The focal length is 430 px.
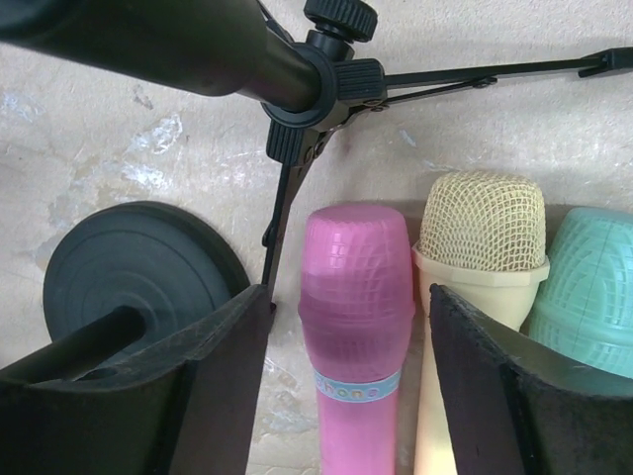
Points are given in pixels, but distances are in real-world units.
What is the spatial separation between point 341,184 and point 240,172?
48 millimetres

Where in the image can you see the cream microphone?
(481, 237)

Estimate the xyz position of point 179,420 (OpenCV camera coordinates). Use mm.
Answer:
(-22, 30, 71)

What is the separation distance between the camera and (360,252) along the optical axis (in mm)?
152

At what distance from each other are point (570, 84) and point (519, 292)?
0.289 ft

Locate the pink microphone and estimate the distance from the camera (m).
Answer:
(356, 247), 0.152 m

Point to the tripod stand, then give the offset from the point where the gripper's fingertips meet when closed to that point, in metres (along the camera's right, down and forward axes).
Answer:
(306, 99), offset (-0.013, -0.063, -0.038)

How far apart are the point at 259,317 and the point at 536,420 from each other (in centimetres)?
8.4

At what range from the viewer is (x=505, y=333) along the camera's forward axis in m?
0.096

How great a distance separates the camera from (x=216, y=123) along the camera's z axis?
0.661 feet

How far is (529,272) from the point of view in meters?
0.138

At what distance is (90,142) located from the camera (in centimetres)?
22.0

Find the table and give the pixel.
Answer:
(73,129)

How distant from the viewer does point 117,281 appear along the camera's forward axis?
211 mm

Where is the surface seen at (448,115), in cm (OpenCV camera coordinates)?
(5.5, -5.1, 17.6)

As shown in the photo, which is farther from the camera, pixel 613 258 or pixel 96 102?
pixel 96 102

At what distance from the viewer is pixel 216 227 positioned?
21.1 centimetres

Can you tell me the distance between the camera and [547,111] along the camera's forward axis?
16.6 centimetres

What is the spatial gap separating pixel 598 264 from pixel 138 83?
20.8 cm

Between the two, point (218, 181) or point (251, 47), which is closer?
point (251, 47)
